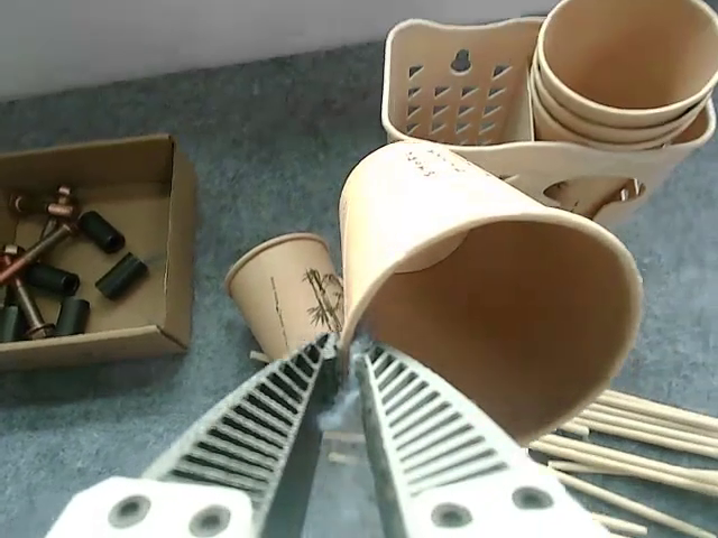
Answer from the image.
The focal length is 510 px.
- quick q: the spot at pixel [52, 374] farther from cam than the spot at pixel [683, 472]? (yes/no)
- yes
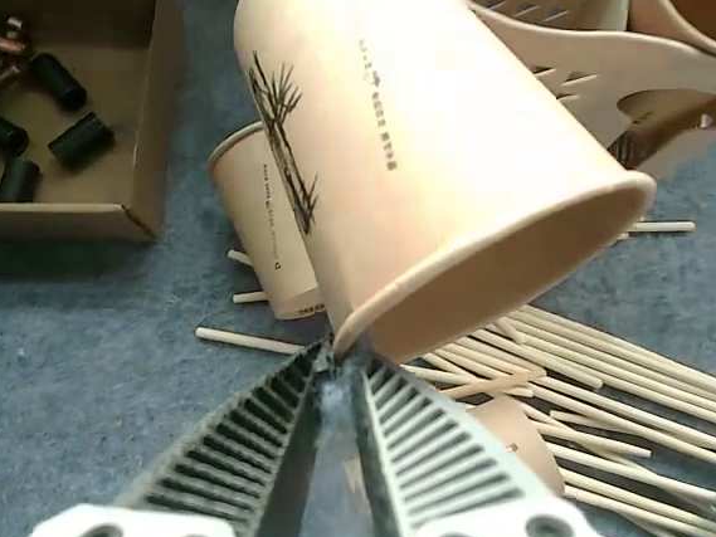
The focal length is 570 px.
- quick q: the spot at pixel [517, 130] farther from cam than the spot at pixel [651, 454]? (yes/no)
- no
